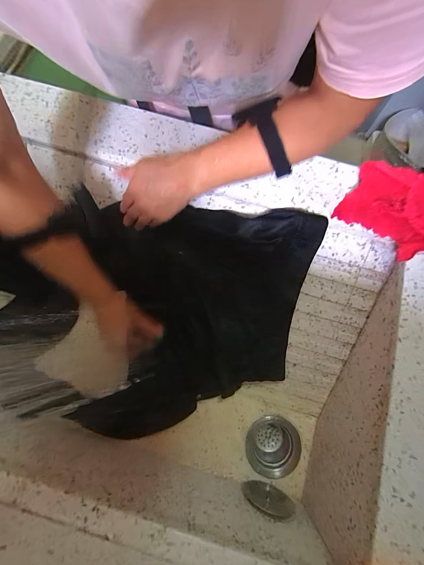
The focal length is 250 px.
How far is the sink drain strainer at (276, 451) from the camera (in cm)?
52.2
